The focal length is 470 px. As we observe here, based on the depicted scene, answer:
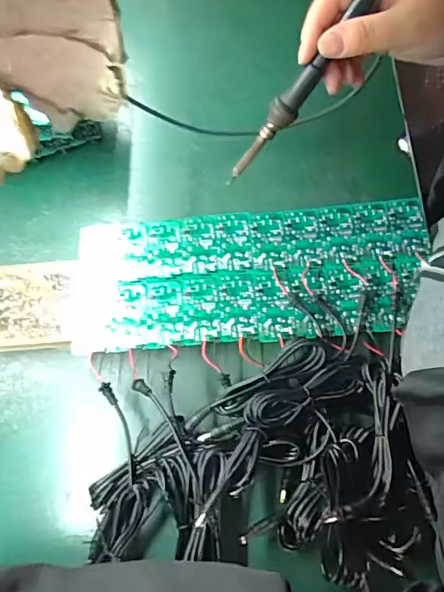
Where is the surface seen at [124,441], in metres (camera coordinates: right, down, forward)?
(-0.077, 0.117, 0.397)

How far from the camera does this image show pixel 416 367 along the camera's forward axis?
0.299 m

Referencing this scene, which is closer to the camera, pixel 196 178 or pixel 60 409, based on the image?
pixel 60 409

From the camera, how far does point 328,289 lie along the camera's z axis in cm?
41.5

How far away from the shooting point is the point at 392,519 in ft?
1.150

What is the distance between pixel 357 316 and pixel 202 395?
0.511 ft

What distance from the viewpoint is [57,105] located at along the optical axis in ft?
0.412

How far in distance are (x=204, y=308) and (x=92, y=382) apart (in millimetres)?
119

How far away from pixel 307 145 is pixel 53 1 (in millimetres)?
431

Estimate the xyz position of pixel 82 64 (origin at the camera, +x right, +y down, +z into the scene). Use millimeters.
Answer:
(-36, -61, 122)

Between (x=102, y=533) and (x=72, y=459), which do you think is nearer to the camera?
(x=102, y=533)

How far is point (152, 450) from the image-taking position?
38.8 centimetres

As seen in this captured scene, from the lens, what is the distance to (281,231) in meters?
0.441

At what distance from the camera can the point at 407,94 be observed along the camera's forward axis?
628mm

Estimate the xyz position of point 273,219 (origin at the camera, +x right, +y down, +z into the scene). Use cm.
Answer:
(5.3, -7.6, 44.6)

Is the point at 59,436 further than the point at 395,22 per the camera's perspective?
Yes

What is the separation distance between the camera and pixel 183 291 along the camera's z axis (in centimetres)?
43.2

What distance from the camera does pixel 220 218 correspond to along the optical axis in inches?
17.81

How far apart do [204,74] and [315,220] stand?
286mm

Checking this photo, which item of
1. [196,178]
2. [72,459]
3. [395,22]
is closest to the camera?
[395,22]

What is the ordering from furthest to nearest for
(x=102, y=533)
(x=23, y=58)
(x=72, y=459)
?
(x=72, y=459) > (x=102, y=533) > (x=23, y=58)

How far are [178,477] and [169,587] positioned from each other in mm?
149

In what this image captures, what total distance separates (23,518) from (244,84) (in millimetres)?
544
